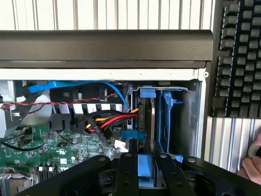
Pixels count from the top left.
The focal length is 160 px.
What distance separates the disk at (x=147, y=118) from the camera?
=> The depth is 7 in.
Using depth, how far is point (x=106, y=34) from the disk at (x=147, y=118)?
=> I get 4 in.
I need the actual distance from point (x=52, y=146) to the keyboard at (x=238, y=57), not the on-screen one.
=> 16 in or so.
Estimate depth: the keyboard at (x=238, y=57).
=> Estimated at 11 in.
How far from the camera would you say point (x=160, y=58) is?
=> I'd estimate 6 in.
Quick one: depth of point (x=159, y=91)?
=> Looks like 8 in.
